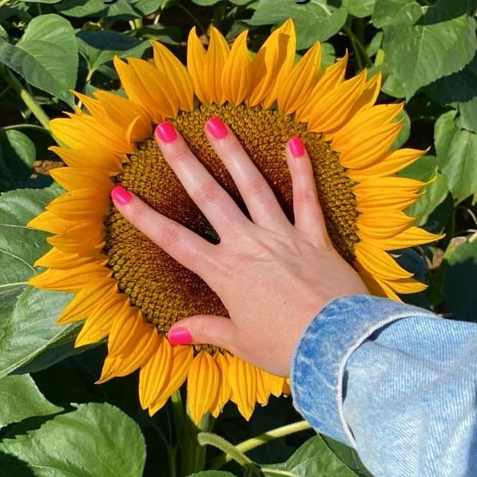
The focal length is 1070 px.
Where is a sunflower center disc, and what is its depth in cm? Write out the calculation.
Position in the image: (173, 200)
Edge pixels: (113, 274), (320, 136)
Size in pixels = sqrt((320 - 113)**2 + (274 - 136)**2) = 249 px
True size ~ 17.1 cm
Depth = focal length * true size / size in pixels = 1070 * 17.1 / 249 = 73.5 cm
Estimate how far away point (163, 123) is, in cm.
71.8
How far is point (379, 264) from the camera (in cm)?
74.9
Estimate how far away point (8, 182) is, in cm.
103.3
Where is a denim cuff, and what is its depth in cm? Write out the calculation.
Position in the image: (335, 355)
Edge pixels: (304, 417), (369, 296)
Size in pixels = sqrt((369 - 304)**2 + (417 - 296)**2) = 137 px
True size ~ 8.5 cm
Depth = focal length * true size / size in pixels = 1070 * 8.5 / 137 = 66.4 cm
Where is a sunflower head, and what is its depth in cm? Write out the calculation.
Position in the image: (138, 164)
Edge pixels: (60, 322), (379, 75)
Size in pixels = sqrt((379 - 60)**2 + (322 - 75)**2) = 403 px
True size ~ 27.5 cm
Depth = focal length * true size / size in pixels = 1070 * 27.5 / 403 = 73.0 cm
